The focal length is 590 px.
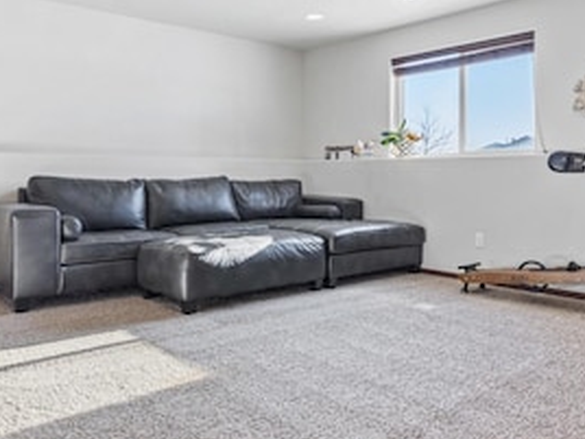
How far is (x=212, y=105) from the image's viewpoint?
19.5 feet

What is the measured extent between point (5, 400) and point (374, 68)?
4.66 m

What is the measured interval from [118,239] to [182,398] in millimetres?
2041

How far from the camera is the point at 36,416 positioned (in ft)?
7.14

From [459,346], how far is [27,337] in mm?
2269

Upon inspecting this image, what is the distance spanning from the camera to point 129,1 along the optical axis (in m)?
4.78

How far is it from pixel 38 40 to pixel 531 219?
166 inches

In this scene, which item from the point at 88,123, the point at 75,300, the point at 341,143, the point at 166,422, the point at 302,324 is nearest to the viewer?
the point at 166,422

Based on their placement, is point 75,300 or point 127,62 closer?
point 75,300

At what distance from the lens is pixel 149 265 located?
400 cm

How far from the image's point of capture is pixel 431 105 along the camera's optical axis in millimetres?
5561

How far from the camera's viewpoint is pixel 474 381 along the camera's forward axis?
8.47 feet

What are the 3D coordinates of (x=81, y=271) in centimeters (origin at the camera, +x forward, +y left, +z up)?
(397, 142, -33)

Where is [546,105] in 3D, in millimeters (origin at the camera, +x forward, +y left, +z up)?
(4582, -1991, 909)

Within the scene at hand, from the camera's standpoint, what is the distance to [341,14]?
5152mm

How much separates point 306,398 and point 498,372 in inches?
36.3

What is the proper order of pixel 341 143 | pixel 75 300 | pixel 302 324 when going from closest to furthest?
pixel 302 324 → pixel 75 300 → pixel 341 143

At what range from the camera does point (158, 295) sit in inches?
166

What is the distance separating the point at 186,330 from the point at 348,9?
10.4 feet

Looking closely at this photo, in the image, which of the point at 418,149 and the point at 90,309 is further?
the point at 418,149

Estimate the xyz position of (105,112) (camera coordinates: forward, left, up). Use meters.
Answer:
(5.18, 1.68, 0.98)

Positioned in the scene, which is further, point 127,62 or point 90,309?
point 127,62

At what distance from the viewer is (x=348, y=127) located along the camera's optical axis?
621cm
